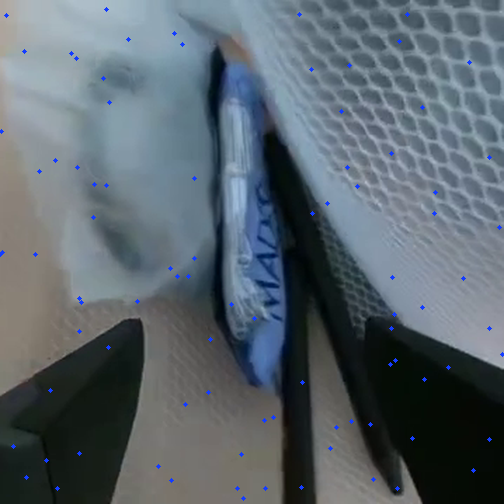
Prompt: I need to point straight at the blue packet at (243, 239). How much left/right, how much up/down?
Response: 0.0 inches left, 0.6 inches up

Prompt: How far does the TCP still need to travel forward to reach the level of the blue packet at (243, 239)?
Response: 1.1 inches

